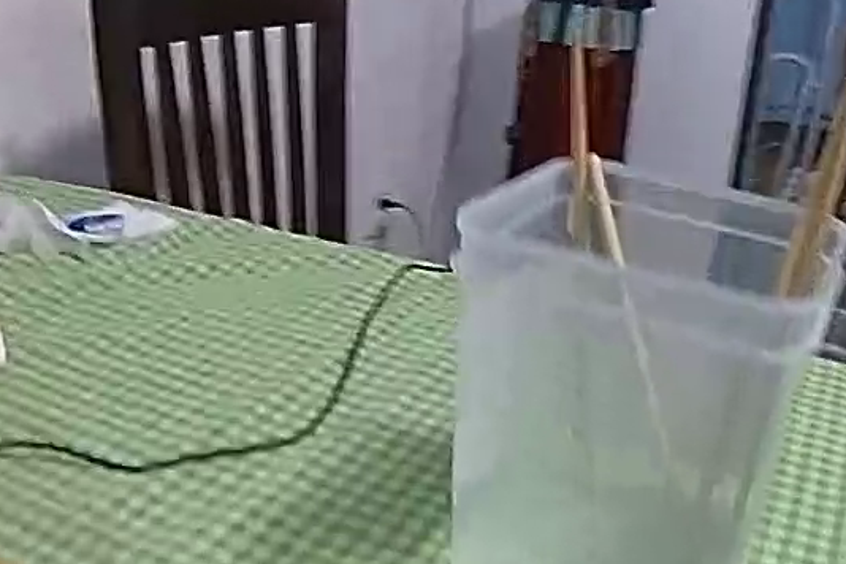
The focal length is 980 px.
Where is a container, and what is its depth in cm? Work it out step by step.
Position in the image: (620, 398)
Edge pixels: (459, 348), (777, 444)
Apparent size = √((777 − 459)² + (444 − 348)²) = 332 px
Physical size ≈ 13.1 cm
Depth = focal length × physical size / apparent size = 980 × 13.1 / 332 = 38.7 cm
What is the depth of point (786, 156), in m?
2.762
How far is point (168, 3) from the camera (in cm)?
88.6
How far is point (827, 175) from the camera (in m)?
0.434
